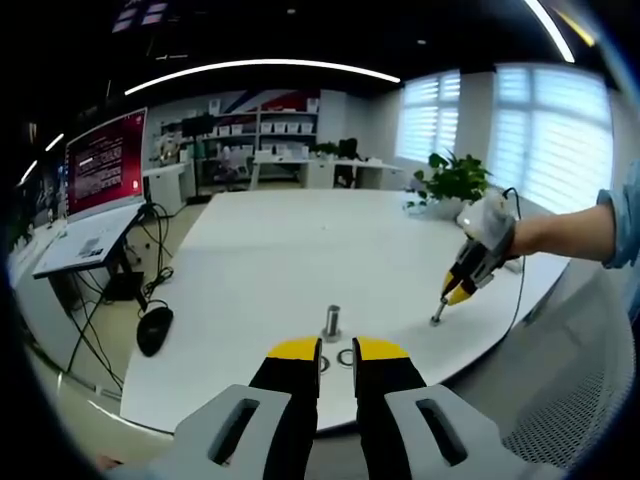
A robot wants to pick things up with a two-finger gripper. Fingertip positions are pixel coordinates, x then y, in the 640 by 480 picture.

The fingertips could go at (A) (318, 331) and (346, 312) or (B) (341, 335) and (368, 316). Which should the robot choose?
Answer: A

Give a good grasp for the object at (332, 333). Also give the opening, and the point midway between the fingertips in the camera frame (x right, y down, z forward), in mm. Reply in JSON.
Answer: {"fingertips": [[320, 320], [344, 323]], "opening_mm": 39, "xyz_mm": [-1, 125, 325]}

